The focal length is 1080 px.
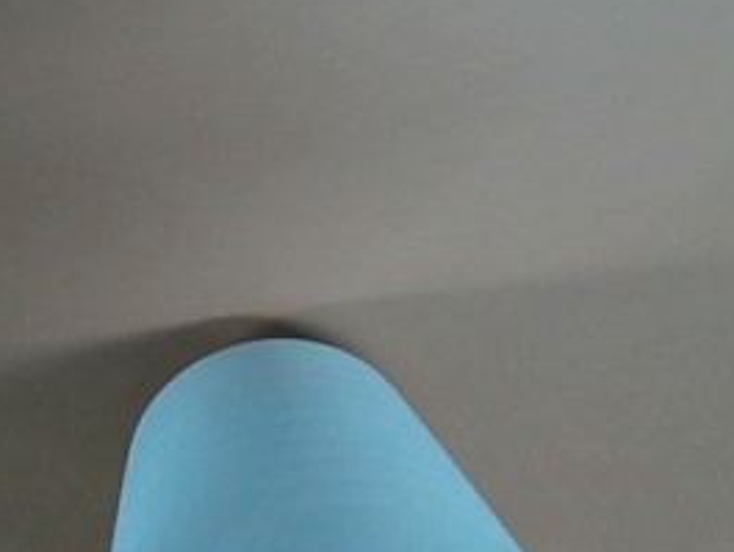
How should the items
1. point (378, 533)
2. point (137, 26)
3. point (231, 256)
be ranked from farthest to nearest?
point (231, 256) > point (137, 26) > point (378, 533)

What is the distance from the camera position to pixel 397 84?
7.95 inches

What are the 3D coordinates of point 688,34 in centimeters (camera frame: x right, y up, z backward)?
(5.6, 4.3, -20.7)

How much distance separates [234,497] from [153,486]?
29mm

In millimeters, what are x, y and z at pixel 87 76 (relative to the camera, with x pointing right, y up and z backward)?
(-51, 36, -192)

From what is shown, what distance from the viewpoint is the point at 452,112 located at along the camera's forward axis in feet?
0.68

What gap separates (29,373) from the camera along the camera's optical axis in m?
0.21

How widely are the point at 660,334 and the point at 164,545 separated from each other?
11.9cm

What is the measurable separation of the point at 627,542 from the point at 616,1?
12.0 centimetres

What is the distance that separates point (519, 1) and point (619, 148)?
3.5 centimetres

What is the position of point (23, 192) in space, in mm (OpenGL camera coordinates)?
(-66, 16, -199)

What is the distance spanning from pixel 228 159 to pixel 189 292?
2.8cm

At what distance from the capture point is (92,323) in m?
0.21

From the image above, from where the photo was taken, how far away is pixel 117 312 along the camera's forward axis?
211mm

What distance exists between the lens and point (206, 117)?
0.20 meters

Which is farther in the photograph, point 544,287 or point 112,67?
point 544,287

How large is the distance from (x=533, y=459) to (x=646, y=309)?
0.131ft

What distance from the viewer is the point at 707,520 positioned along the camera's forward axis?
253mm

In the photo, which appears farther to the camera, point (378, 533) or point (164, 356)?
point (164, 356)

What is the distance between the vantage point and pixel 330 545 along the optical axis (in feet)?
0.47

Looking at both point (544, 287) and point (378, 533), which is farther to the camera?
point (544, 287)

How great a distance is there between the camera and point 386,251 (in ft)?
0.70

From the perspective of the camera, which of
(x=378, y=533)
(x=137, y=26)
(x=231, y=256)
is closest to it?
(x=378, y=533)
